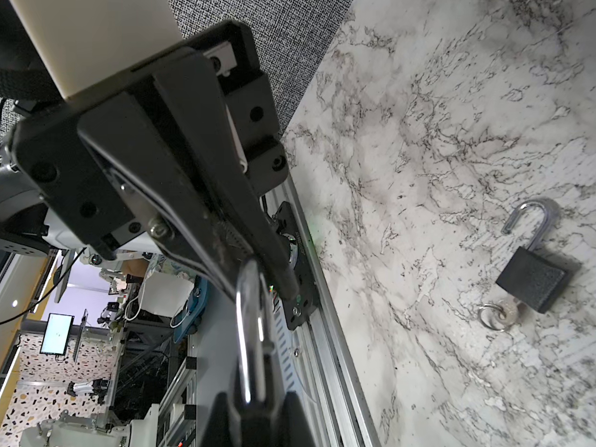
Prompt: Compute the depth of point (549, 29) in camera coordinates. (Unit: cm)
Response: 26.1 cm

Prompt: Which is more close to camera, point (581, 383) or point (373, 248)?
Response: Point (581, 383)

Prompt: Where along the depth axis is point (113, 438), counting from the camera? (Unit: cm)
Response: 84.5 cm

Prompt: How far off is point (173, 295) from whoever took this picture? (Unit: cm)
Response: 86.3 cm

